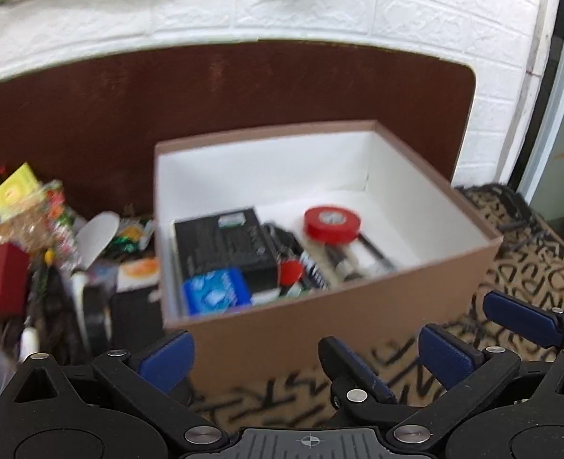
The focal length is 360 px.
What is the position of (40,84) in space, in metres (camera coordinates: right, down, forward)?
(-0.286, -0.172, 0.321)

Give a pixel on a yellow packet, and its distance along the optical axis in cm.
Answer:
(15,194), 34.3 cm

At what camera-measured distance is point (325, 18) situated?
0.415m

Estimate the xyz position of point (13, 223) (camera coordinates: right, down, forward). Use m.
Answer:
(-0.308, -0.011, 0.320)

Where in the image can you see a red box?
[1, 280]

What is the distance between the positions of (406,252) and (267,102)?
0.262m

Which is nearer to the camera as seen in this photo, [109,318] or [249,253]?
[109,318]

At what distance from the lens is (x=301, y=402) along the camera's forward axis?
28.8 cm

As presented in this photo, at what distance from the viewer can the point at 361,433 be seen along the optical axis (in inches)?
2.30

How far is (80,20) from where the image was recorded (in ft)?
1.033

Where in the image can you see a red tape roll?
[331,224]

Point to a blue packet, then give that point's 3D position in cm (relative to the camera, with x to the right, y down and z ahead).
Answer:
(217, 297), at (-5.8, 6.0, 31.3)

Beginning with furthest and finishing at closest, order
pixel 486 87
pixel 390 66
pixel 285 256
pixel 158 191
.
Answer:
1. pixel 486 87
2. pixel 390 66
3. pixel 285 256
4. pixel 158 191

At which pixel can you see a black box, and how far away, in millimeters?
[222,244], 381 millimeters

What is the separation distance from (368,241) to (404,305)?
0.163 meters

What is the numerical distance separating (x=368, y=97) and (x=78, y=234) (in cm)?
42.0

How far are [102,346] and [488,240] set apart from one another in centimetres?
36.9

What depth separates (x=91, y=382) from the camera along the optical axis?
3.25 inches

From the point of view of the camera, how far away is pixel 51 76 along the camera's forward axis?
0.322m

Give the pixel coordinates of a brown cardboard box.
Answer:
[341, 332]

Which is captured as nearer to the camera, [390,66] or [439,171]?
[390,66]

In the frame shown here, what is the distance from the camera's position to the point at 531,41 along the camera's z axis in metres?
0.518

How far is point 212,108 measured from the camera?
41.3cm
